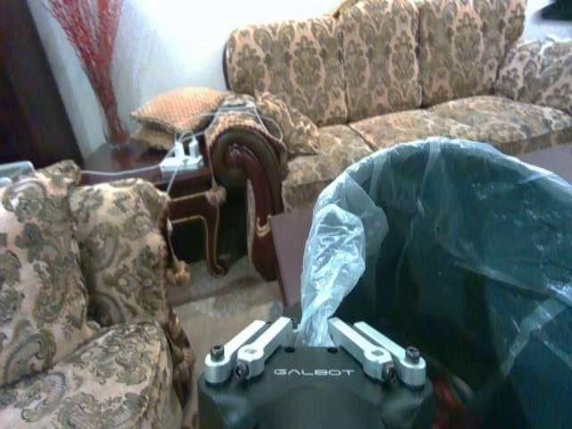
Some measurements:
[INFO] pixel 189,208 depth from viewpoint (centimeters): 148
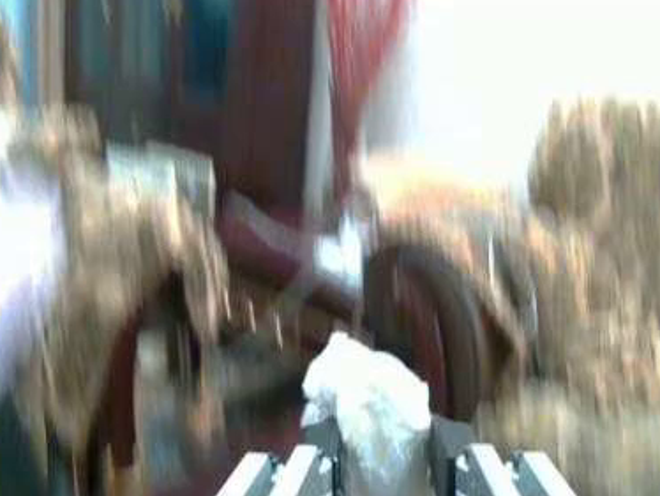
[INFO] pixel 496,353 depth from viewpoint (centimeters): 115
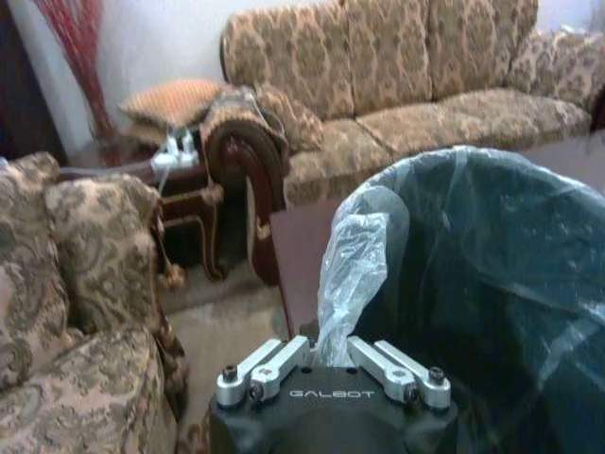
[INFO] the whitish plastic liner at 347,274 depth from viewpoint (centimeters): 19
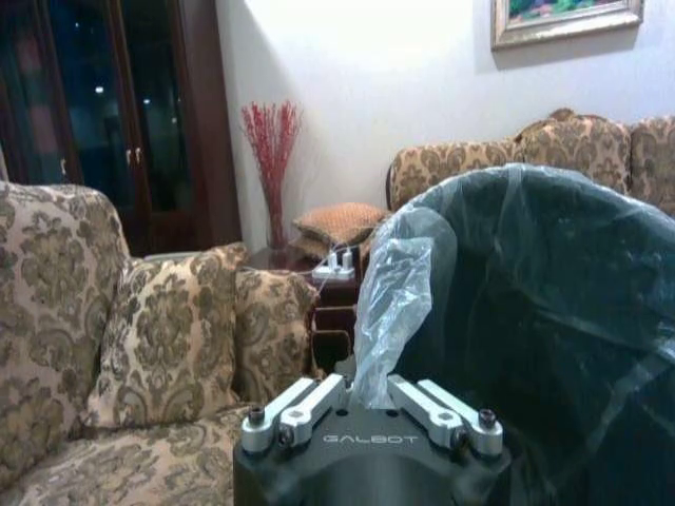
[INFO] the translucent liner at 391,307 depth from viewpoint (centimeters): 19
